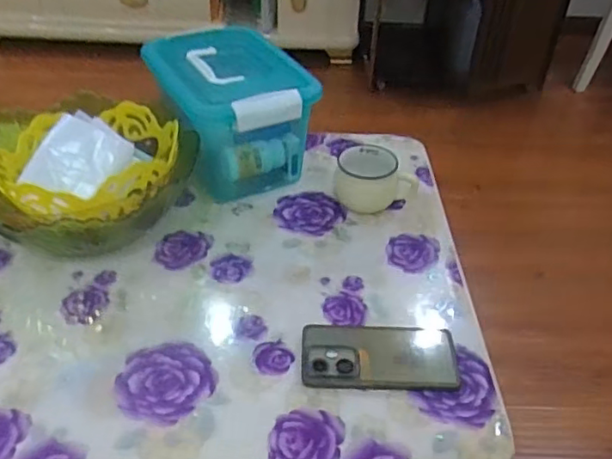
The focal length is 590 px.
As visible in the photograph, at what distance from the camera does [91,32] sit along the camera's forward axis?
2.308 m

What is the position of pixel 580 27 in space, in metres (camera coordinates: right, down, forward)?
(1.039, -0.766, 2.240)

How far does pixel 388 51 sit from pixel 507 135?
521 millimetres

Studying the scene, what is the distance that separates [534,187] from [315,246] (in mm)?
1250

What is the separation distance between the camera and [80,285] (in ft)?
2.270

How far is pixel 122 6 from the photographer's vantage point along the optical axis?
226.2 cm

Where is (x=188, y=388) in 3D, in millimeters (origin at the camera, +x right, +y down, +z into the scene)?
(-117, 158, 590)

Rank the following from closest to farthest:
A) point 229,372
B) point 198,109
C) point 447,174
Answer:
point 229,372
point 198,109
point 447,174

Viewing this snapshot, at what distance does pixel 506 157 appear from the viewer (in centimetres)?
196.8

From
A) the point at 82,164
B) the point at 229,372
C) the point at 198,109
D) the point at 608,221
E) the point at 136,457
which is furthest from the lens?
the point at 608,221

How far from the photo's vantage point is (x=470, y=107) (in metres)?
2.065

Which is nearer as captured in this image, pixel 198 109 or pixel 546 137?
pixel 198 109

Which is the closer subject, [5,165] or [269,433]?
[269,433]

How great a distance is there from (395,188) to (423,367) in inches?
11.70

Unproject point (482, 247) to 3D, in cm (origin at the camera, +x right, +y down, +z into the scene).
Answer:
(48.3, 5.0, 161.8)

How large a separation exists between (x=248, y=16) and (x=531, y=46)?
1056 mm

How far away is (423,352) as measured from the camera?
24.50 inches

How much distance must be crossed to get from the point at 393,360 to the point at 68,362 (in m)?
0.333

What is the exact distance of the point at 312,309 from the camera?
0.680 meters

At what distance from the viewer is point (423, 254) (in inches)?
29.90

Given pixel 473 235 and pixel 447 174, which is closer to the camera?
pixel 473 235

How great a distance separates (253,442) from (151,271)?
266mm

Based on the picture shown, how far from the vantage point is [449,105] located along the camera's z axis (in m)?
2.045
